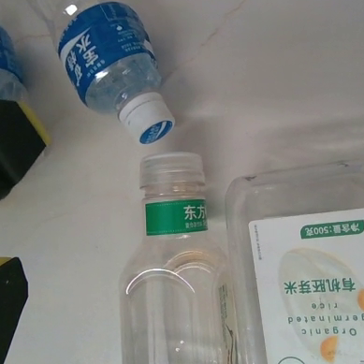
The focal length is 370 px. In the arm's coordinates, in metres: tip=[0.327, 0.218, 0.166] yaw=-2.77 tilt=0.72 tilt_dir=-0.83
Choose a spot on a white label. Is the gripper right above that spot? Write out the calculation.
White label: at (313, 269)
Going straight down, the gripper lands at: (262, 249)
Offset right in the image: about 0.025 m
Offset up in the image: about -0.009 m
Image right, in the arm's axes = (cos(yaw), sin(yaw)) = (cos(-2.77), sin(-2.77)) = (-0.932, -0.363)
Image up, in the arm's axes = (-sin(yaw), cos(yaw)) = (0.363, -0.932)
Move = offset right * image right + offset up * image up = 0.025 * (-0.932, -0.363) + (-0.009) * (0.363, -0.932) = (-0.027, -0.001) m
Goal = tip + move = (0.327, 0.218) + (-0.027, -0.001) = (0.300, 0.217) m
Distance to move = sqrt((-0.027)^2 + (-0.001)^2) = 0.027 m
Lined up (within 0.02 m)? 0.027 >= 0.02, so no
